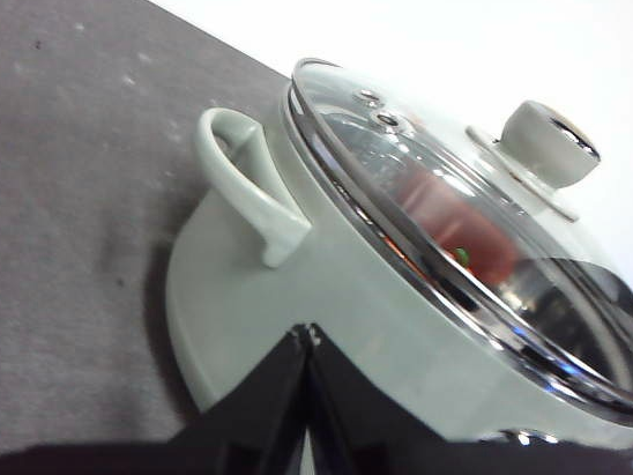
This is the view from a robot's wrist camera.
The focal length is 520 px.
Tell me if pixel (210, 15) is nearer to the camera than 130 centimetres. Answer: yes
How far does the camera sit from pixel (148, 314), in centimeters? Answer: approx. 28.5 centimetres
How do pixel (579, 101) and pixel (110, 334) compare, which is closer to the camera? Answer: pixel (110, 334)
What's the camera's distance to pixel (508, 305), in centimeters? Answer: approx. 18.1 centimetres
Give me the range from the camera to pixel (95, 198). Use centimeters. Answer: approx. 32.9 centimetres
